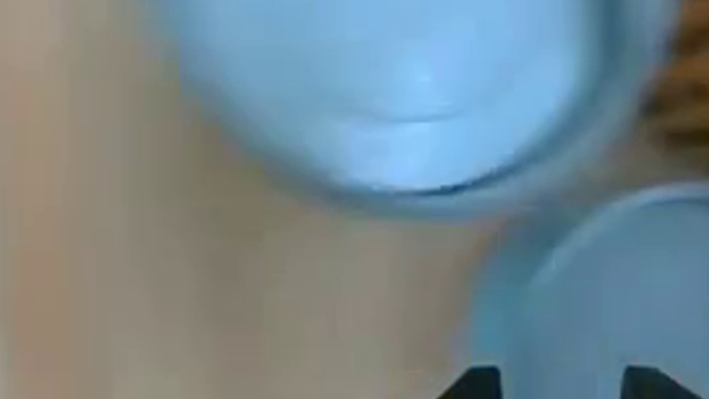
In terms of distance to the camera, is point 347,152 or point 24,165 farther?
point 24,165

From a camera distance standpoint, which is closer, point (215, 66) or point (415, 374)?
point (215, 66)

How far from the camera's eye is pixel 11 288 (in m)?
0.193

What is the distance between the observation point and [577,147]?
0.336 ft

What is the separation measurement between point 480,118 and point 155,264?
113 mm

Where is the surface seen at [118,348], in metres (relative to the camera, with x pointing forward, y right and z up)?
(0.197, -0.052, -0.033)

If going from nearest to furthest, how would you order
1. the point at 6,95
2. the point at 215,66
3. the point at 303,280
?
the point at 215,66, the point at 303,280, the point at 6,95

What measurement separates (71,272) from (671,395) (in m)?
0.142

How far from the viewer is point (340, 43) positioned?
102mm

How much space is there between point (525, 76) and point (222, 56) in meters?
0.036

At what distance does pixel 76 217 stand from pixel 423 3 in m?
0.117

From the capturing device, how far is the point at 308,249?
15.7 cm

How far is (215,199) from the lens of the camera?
0.506ft

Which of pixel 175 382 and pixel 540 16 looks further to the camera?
pixel 175 382

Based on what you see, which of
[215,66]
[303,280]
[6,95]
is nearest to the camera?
[215,66]

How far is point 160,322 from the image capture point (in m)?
0.198

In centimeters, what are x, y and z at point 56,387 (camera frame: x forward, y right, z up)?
(19.5, -6.5, -4.2)

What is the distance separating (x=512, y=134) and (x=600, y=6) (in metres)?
0.020

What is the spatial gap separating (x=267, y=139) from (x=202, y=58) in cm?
1.1

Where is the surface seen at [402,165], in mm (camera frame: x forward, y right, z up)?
(103, 6, 4)

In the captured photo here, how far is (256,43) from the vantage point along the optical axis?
0.098 m

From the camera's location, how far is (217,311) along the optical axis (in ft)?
0.518

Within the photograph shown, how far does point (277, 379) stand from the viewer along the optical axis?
158mm
